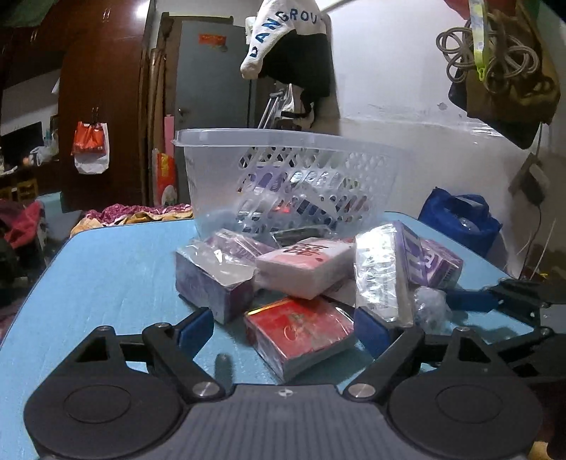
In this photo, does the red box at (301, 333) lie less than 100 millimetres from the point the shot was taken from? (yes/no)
No
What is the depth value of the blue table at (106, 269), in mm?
230 millimetres
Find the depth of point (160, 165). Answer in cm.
213.9 centimetres
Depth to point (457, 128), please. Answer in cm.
63.9 centimetres
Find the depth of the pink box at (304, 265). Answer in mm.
168 millimetres
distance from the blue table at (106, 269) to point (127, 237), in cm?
7.9 centimetres
